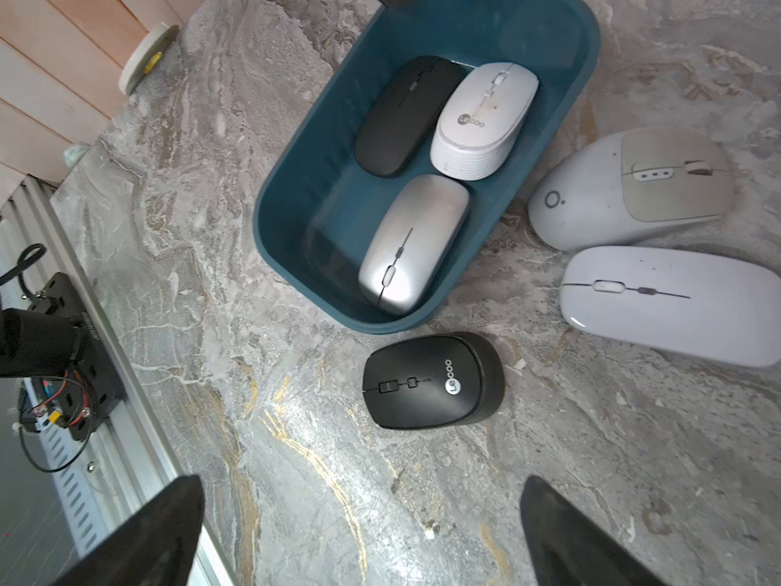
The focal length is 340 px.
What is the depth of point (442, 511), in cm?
23.4
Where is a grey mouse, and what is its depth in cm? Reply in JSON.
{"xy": [422, 220], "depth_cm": 26.0}
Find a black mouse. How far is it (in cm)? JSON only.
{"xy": [433, 378], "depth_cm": 22.7}
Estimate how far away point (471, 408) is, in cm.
21.7
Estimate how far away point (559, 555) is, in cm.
8.5
